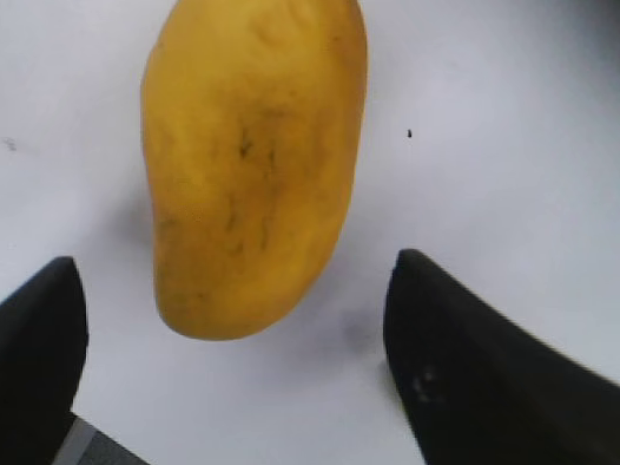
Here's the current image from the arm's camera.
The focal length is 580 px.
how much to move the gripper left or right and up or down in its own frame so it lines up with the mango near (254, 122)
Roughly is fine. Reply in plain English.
You'd move 4 mm right and 28 mm up.

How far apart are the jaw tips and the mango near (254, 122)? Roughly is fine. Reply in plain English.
45 mm.

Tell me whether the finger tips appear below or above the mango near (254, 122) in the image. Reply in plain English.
The finger tips appear below the mango near (254, 122) in the image.

